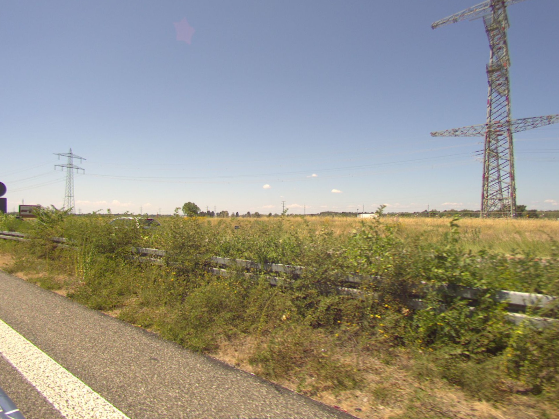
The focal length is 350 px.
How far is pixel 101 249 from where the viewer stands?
761 cm

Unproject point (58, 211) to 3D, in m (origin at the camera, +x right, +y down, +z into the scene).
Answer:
(-7.58, 0.07, 11.51)

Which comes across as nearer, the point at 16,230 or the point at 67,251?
the point at 67,251

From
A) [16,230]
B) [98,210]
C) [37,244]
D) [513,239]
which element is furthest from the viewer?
[513,239]

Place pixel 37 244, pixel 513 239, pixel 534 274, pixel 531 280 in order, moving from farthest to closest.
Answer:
pixel 513 239 → pixel 37 244 → pixel 534 274 → pixel 531 280

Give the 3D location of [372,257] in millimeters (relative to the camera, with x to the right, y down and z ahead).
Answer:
(1072, 542, 4101)

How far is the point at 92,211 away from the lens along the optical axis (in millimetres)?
8485

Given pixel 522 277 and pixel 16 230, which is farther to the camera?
pixel 16 230

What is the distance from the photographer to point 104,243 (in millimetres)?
7327

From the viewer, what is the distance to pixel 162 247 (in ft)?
23.6

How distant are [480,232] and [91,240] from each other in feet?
75.6

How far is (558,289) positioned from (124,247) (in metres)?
7.16

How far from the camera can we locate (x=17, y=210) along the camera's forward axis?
244 feet

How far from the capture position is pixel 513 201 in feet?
268

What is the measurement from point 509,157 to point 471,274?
3730 inches

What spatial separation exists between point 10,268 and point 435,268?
34.8 feet

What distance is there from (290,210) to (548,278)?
291 centimetres

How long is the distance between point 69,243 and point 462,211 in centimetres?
910

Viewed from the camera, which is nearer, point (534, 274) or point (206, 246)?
point (534, 274)

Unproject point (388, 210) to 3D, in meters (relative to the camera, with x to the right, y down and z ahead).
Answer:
(1.23, 0.01, 4.04)

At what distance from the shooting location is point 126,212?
728 centimetres

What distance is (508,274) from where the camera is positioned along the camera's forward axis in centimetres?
329

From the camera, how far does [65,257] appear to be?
9.25m
